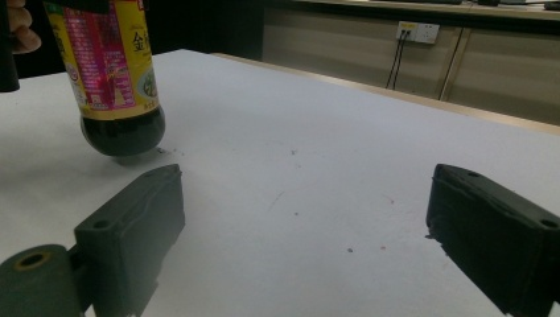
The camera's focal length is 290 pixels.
Input: How far from the camera would you say the bench at (317, 159) is? A rough figure will do.
Output: 28 centimeters.
Input: depth check: the point at (395, 143) vs the point at (543, 27), which is farther
Output: The point at (543, 27).
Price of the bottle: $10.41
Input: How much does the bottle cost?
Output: $10.41
Input: What's the distance between the bench at (317, 159) and the point at (490, 65)? A rough figure will do.
Output: 138 centimeters.
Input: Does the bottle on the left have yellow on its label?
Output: Yes, the bottle's label is partly yellow.
Input: I need to know which of the point at (178, 54) and the point at (245, 213) is farther from the camera.
Output: The point at (178, 54).
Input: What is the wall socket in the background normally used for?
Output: Supplying electricity to plugged-in devices
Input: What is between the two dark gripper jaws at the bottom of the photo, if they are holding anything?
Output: The gripper isn't holding anything; its jaws are open and empty.
